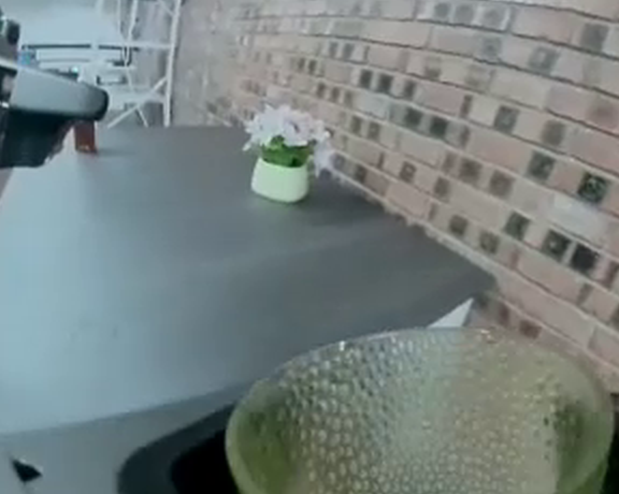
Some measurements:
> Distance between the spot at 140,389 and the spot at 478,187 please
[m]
0.604 meters
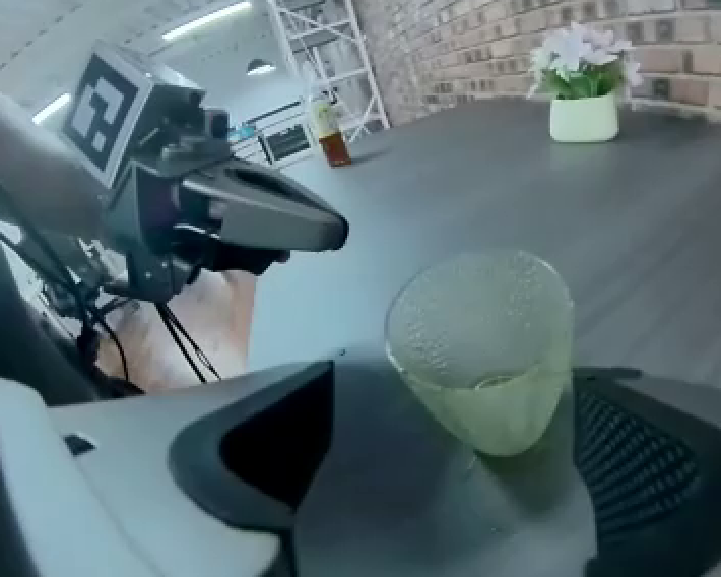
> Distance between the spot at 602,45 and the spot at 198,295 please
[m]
3.066 meters
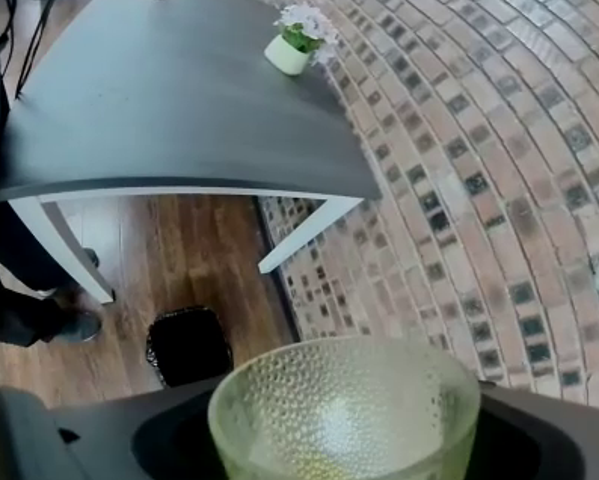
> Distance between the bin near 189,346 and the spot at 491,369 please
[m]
0.911 meters
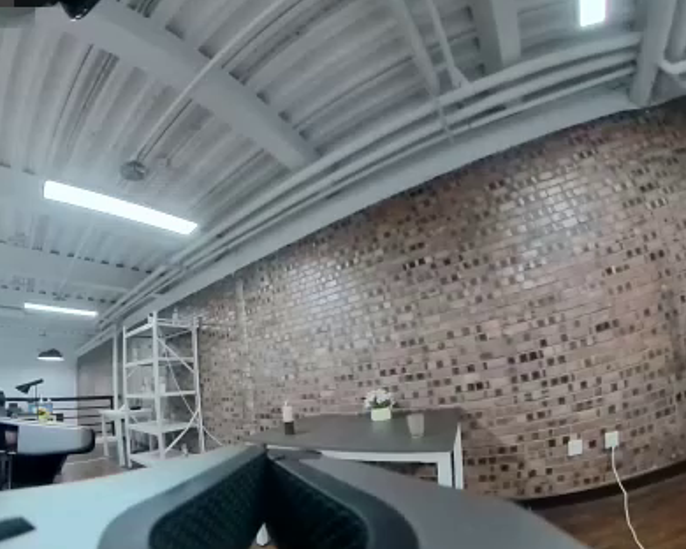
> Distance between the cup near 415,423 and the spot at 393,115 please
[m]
2.138 meters
